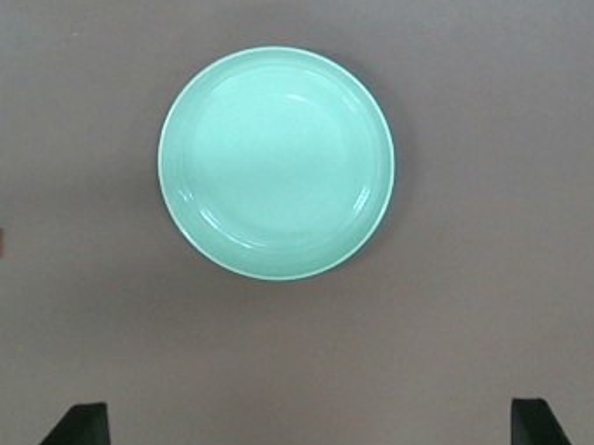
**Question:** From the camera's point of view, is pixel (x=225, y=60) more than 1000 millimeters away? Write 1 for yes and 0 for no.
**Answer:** 0

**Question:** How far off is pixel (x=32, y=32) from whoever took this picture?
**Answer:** About 590 millimeters.

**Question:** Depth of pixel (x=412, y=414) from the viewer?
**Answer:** About 643 millimeters.

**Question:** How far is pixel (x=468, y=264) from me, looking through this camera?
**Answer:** About 603 millimeters.

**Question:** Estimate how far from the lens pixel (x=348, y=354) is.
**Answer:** About 634 millimeters.

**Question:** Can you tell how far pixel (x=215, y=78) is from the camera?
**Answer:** About 569 millimeters.

